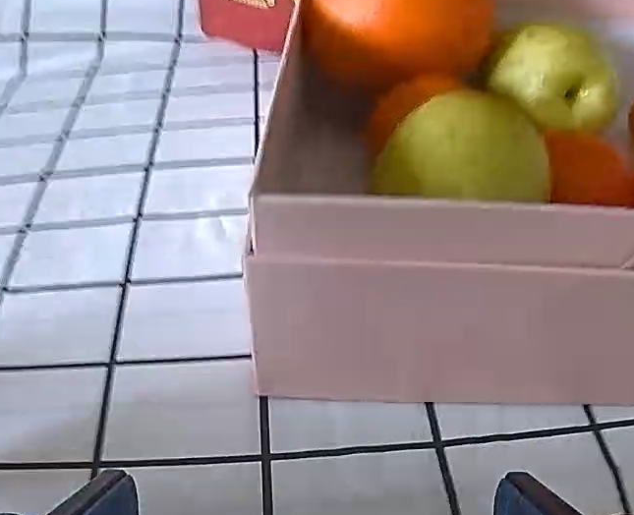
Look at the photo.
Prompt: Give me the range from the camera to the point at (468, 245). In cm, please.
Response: It's 16.9 cm away.

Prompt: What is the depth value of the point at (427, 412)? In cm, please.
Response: 19.9 cm, roughly.

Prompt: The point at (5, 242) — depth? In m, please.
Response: The camera is 0.269 m from the point at (5, 242).

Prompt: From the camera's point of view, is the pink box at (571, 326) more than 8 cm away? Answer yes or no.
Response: Yes

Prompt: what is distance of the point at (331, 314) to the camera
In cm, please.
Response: Its depth is about 18.3 cm.

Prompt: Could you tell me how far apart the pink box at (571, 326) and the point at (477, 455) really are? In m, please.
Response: Straight line: 0.042 m.

